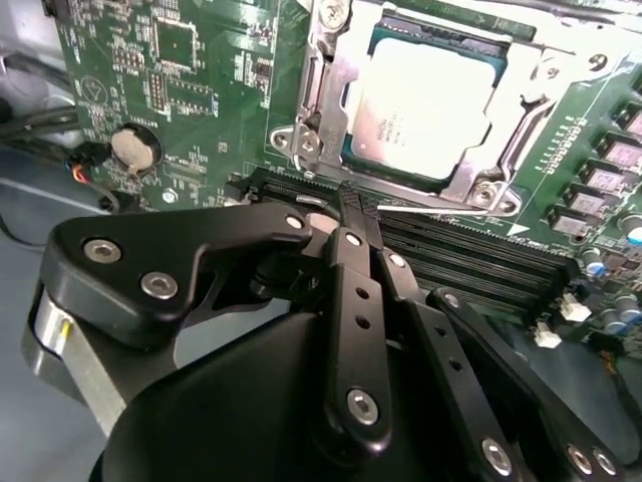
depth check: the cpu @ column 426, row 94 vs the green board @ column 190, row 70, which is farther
The green board is the more distant one.
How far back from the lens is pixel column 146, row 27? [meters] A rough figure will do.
0.15 meters from the camera.
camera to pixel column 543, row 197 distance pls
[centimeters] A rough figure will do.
About 15 centimeters from the camera.
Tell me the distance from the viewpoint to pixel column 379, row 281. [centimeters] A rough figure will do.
I'd say 12 centimeters.
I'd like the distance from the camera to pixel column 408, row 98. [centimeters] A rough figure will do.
Approximately 13 centimeters.
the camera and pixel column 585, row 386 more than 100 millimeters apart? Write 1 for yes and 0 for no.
1
